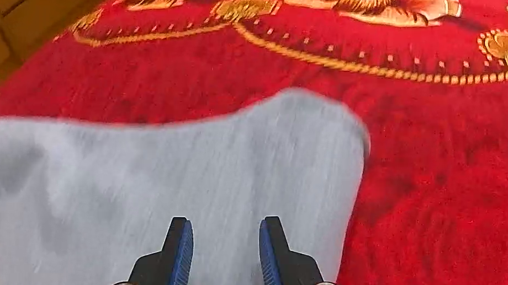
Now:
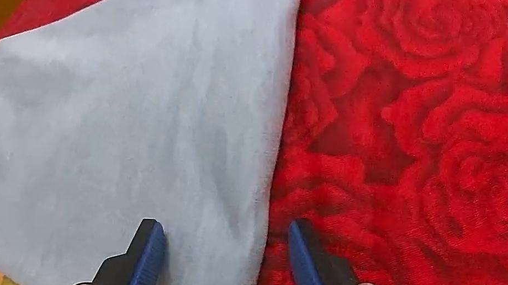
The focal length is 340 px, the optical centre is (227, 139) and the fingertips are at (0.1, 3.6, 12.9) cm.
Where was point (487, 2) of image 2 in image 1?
out of view
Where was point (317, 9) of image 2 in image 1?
[371, 215]
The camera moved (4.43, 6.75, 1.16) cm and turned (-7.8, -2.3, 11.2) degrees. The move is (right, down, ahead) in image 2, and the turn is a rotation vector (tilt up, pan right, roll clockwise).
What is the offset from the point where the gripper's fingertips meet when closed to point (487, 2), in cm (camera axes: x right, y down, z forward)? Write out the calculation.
Match in image 1: out of view, so can't triangulate
Depth by eye ≈ 11.9 cm
Right of the camera ≈ 12.7 cm
Down from the camera ≈ -6.7 cm
From the fingertips = (right, down, depth) − fingertips = (12.7, -6.7, 11.9) − (0.1, 3.6, 12.9) = (12.6, -10.3, -1.0) cm
Would the fingertips close on that exact spot? no
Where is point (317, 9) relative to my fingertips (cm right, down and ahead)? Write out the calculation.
Match in image 1: (371, 215)
Lens distortion: too large to triangulate
Depth by eye ≈ 15.9 cm
Right of the camera ≈ 4.5 cm
Down from the camera ≈ -6.6 cm
From the fingertips = (right, down, depth) − fingertips = (4.5, -6.6, 15.9) − (0.1, 3.6, 12.9) = (4.4, -10.2, 3.0) cm
Would the fingertips close on that exact spot? no
